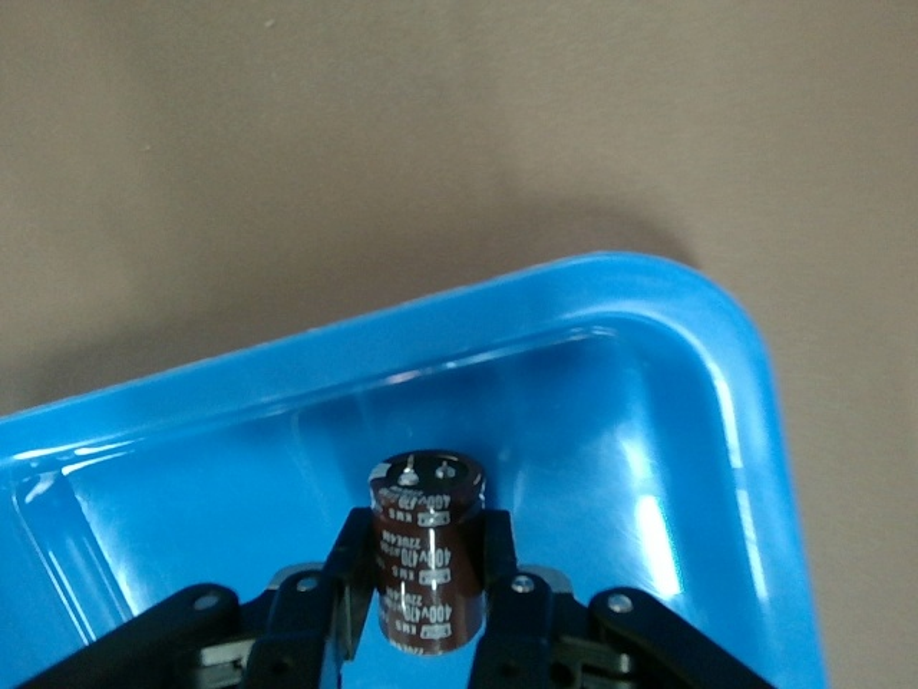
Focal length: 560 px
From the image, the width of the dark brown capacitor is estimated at 2.6 cm.
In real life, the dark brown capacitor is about 5.0 cm long.
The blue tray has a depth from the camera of 12.9 cm.
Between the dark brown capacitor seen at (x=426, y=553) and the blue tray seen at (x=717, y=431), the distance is 7.4 cm.
